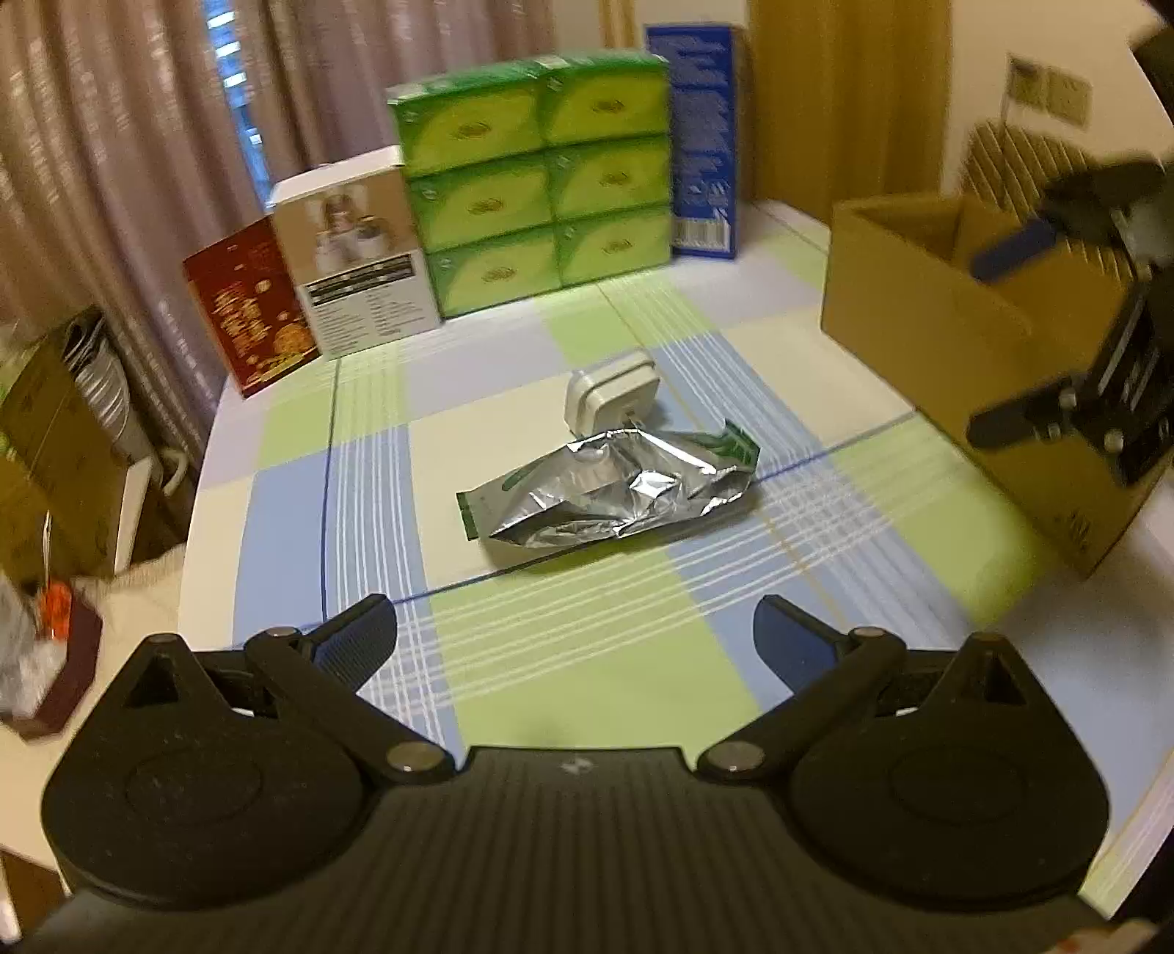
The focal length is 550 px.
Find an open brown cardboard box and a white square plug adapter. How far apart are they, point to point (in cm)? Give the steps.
Open brown cardboard box: pixel (947, 346), depth ~ 32.5 cm
White square plug adapter: pixel (613, 393), depth ~ 35.2 cm
Offset in the image plane ~ 24.9 cm
Depth offset = 35.2 - 32.5 = 2.7 cm
Straight-line distance = sqrt(offset in the image plane**2 + depth offset**2) = sqrt(24.9**2 + 2.7**2) = 25.0 cm
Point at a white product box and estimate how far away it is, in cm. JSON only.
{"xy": [360, 257], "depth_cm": 46.1}
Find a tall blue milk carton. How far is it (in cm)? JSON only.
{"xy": [698, 140], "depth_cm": 49.2}
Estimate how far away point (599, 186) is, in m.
0.492
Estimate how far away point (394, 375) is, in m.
0.485
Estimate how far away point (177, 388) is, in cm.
121.8
